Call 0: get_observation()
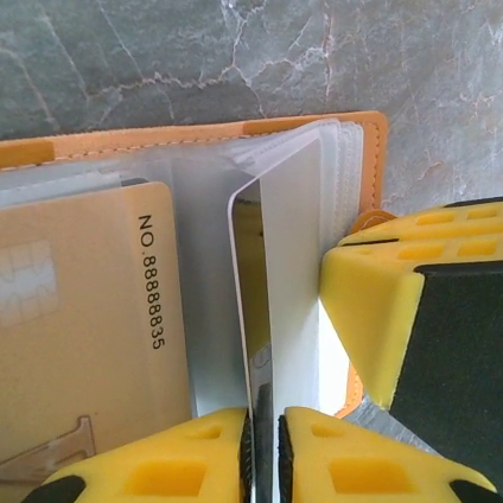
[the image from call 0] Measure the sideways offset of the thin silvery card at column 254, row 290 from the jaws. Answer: Left by 0.002 meters
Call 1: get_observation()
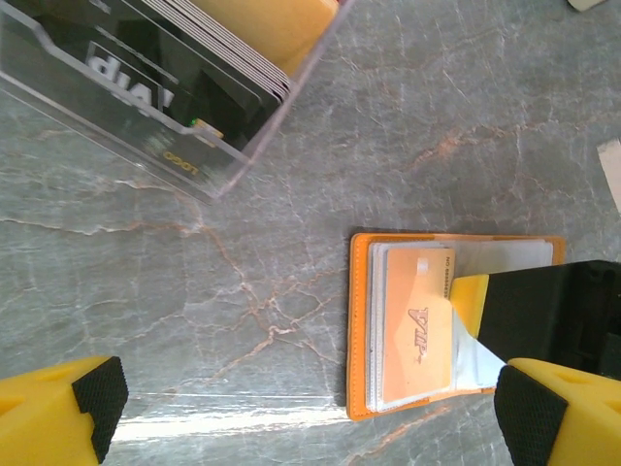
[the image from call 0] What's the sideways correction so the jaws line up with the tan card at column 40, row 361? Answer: Left by 0.034 meters
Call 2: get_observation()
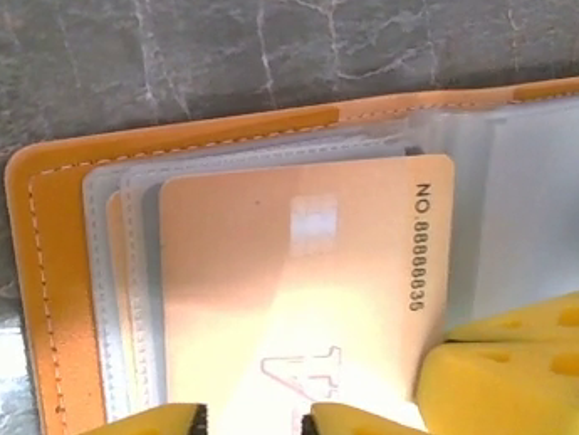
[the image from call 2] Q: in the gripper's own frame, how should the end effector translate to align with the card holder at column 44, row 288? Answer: Left by 0.034 meters and up by 0.011 meters
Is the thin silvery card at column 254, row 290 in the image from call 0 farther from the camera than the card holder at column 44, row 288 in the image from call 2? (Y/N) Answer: N
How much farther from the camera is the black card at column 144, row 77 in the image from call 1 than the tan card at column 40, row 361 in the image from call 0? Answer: 0.068 meters
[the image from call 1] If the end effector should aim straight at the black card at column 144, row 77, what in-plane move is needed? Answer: Left by 0.061 meters and up by 0.063 meters
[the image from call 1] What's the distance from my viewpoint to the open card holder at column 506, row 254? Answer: 0.244 meters
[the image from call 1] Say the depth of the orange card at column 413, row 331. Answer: 0.220 meters
